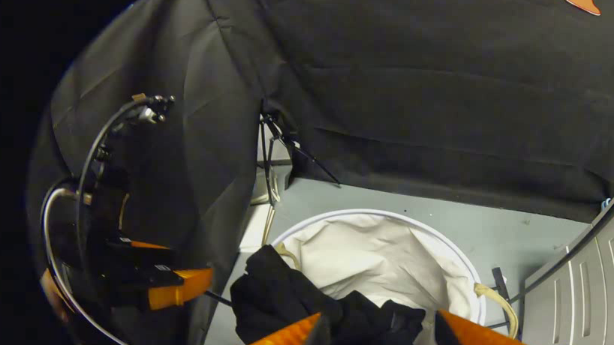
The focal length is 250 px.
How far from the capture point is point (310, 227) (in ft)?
1.531

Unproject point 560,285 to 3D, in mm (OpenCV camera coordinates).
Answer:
(606, 301, 270)

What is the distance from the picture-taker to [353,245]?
477 millimetres

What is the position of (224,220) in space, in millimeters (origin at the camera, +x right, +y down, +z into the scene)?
(-393, 230, 1059)

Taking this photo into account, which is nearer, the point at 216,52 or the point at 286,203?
the point at 216,52

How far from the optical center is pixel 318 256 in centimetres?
48.2

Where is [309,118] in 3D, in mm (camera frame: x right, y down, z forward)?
(2, -253, 971)

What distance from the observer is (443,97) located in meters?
0.653

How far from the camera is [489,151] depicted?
2.183 ft

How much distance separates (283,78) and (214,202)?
0.650 meters

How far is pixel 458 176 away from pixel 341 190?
523 mm

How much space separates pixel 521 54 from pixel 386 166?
2.371 ft

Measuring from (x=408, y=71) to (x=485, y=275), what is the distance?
0.858 metres

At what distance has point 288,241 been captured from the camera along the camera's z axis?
460mm

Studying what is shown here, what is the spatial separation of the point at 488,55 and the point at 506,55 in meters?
0.058

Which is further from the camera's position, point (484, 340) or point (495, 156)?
point (495, 156)

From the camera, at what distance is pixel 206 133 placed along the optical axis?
36.38 inches

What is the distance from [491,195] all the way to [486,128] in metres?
0.344

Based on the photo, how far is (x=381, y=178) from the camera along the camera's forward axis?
989mm

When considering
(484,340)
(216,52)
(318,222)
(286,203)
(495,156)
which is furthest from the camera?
(286,203)

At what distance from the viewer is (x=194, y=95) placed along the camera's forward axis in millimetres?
845

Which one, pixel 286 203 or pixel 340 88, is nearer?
pixel 340 88

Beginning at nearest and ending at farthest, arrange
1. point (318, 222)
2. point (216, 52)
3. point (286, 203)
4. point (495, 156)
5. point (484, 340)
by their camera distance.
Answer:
1. point (484, 340)
2. point (318, 222)
3. point (495, 156)
4. point (216, 52)
5. point (286, 203)
